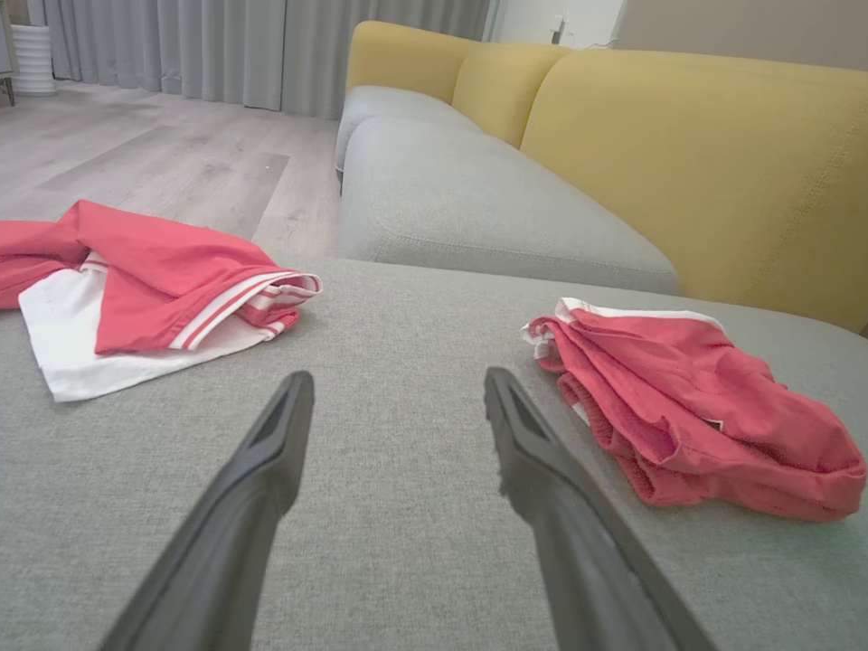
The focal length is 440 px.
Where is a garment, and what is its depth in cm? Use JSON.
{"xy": [707, 430], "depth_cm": 22.1}
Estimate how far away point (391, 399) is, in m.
0.272
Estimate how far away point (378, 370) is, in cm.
29.2
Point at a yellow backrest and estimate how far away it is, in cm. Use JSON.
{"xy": [783, 168], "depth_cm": 64.1}
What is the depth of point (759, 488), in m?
0.229
